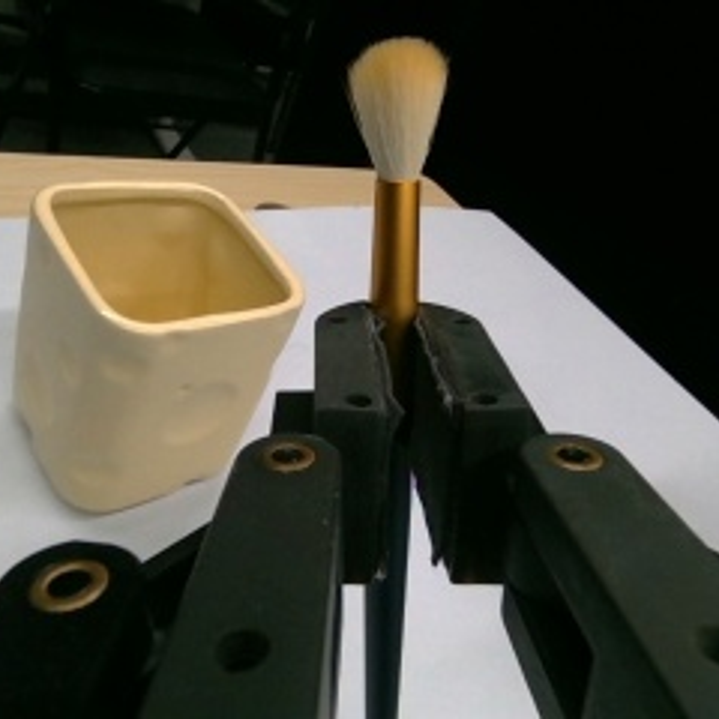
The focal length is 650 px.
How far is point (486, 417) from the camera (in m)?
0.079
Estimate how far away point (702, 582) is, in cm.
5.4
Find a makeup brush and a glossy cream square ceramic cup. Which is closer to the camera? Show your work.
Makeup brush: at (399, 67), depth ≈ 9.0 cm
Glossy cream square ceramic cup: at (163, 292), depth ≈ 29.1 cm
Depths: 9.0 < 29.1
Answer: makeup brush
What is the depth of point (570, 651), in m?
0.070
